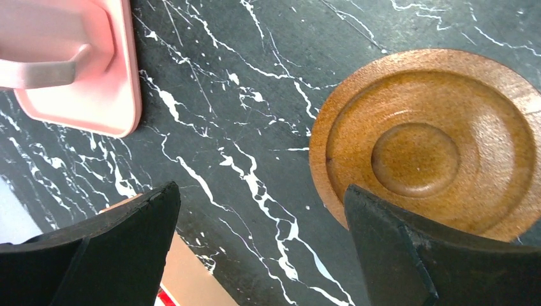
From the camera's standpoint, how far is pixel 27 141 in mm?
382

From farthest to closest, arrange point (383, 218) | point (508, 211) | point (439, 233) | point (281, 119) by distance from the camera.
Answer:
point (281, 119) → point (508, 211) → point (383, 218) → point (439, 233)

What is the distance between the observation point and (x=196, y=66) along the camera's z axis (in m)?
0.202

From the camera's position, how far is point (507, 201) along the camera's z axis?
125 millimetres

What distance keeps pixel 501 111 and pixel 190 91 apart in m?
0.187

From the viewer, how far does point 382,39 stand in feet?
0.456

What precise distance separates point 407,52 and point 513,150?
6.3cm

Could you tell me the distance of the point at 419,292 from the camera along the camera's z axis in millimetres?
79

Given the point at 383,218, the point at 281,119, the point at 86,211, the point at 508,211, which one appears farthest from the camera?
the point at 86,211

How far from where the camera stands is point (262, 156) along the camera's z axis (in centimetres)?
19.4

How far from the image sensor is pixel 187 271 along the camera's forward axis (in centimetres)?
24.9

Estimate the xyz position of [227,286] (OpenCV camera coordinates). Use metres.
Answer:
(-0.035, 0.121, 0.253)

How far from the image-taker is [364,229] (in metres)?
0.121

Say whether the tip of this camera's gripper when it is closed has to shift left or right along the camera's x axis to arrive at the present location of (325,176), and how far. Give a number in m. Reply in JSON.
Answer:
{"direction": "right", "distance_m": 0.038}

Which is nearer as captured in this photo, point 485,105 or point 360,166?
point 485,105

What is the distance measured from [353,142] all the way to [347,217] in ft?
0.135

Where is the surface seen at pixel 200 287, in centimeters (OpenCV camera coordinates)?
(-5.9, 11.8, 24.5)

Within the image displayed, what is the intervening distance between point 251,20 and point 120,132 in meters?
0.159

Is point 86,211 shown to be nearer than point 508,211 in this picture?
No

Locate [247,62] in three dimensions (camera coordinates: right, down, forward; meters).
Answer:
(-0.012, -0.061, 0.181)

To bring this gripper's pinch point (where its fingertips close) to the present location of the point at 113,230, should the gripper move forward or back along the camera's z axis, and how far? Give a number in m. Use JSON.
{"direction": "back", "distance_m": 0.065}

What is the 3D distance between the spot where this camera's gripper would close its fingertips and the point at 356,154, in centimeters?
5.6

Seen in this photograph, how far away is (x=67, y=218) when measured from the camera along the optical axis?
38.5 centimetres

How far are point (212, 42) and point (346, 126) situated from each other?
0.109 meters

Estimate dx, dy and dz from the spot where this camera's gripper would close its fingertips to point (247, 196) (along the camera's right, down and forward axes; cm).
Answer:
(-1.1, 1.4, 6.2)

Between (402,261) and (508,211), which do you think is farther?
(508,211)
